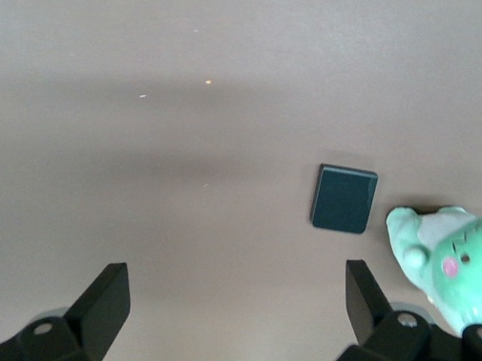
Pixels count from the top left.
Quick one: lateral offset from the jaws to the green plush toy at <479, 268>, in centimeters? 20.4 cm right.
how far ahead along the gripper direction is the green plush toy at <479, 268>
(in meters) ~0.149 m.
